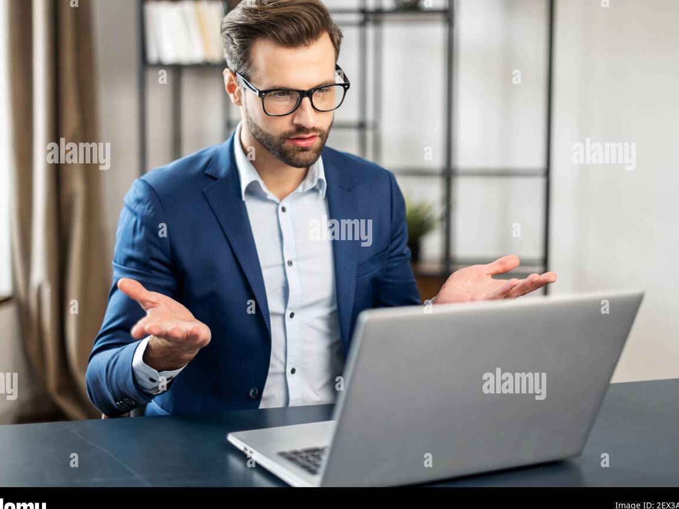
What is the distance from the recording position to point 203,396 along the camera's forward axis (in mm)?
1660

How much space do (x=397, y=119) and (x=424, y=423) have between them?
2847 mm

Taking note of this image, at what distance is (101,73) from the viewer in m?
3.74

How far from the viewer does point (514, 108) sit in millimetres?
3661

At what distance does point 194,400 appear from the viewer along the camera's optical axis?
1.65 meters

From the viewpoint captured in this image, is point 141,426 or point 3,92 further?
point 3,92

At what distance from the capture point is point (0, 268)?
340 cm

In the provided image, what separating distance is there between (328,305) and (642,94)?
2.46 metres

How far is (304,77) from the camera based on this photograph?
5.60 feet

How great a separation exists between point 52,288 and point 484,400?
107 inches

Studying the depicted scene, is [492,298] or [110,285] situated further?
[110,285]

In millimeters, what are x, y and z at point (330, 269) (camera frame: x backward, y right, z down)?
(-1825, -20, 35)

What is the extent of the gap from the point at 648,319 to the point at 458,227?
3.20 ft

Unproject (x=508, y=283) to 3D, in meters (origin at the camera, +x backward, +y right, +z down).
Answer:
(-1.39, 0.29, 0.05)

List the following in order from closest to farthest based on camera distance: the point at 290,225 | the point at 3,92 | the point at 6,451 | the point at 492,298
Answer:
the point at 6,451 → the point at 492,298 → the point at 290,225 → the point at 3,92

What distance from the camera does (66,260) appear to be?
11.3ft

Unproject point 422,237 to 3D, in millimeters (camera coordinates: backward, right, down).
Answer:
(-3447, 358, -73)

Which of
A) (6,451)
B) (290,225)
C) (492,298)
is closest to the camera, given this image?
(6,451)

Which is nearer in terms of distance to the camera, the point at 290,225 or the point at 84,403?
the point at 290,225

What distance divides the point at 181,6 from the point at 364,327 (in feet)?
9.38

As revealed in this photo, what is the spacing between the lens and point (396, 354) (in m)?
0.92

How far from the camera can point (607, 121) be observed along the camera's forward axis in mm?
3660

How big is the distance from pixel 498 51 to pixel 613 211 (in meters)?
0.91
